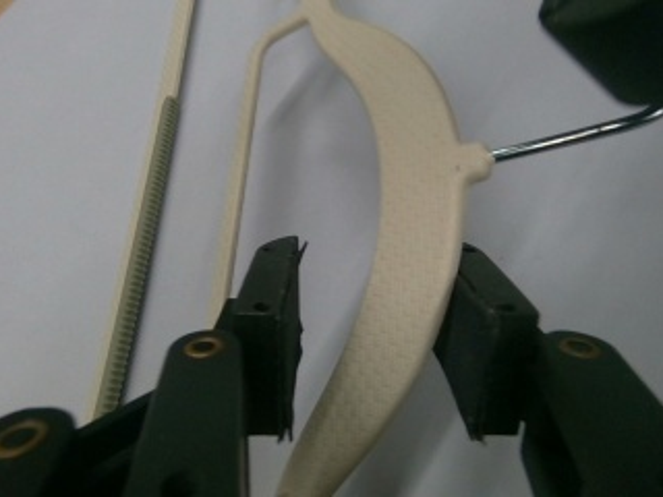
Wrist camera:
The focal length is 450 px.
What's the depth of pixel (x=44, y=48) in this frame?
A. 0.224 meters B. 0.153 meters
A

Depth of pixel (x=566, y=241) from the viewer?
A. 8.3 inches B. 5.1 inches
B

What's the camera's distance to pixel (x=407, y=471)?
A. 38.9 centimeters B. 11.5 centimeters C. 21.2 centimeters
B

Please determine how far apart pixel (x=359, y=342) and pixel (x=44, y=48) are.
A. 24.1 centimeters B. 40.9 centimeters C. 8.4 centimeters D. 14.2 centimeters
A

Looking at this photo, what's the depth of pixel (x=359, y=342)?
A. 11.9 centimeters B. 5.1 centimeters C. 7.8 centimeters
C

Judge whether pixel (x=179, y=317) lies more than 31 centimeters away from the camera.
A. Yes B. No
B

